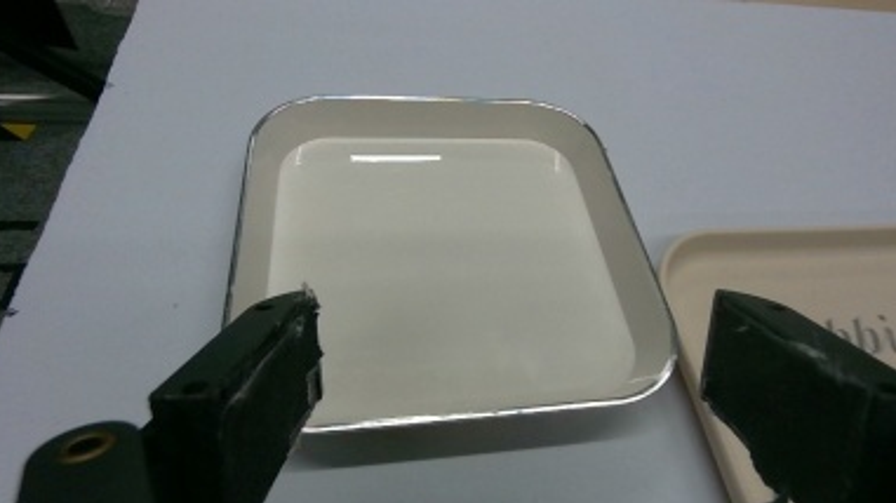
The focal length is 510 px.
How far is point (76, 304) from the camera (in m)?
0.177
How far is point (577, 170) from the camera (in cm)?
25.0
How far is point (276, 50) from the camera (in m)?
0.276
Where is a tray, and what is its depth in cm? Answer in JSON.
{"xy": [433, 205], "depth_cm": 22.6}
